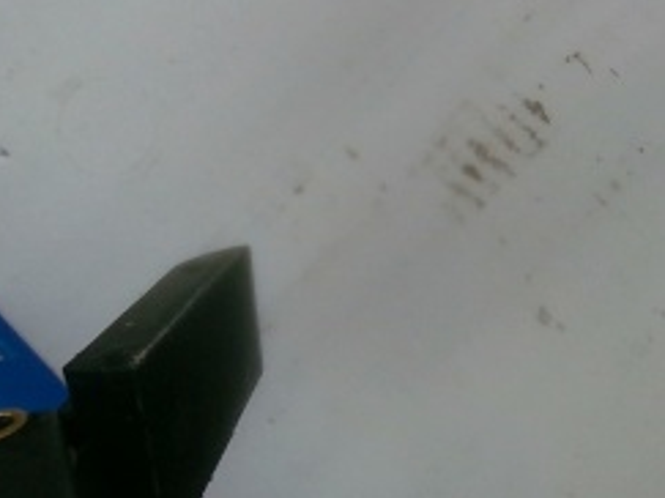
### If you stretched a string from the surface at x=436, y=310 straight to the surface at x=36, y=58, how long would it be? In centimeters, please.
23.7 cm

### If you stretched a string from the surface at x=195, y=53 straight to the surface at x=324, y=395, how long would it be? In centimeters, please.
18.3 cm

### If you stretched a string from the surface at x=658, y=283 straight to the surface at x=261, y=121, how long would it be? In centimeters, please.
21.5 cm

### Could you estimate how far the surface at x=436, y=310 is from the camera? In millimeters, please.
292 mm

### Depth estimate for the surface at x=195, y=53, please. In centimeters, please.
31.3 cm

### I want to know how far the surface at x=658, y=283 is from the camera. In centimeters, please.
27.8 cm

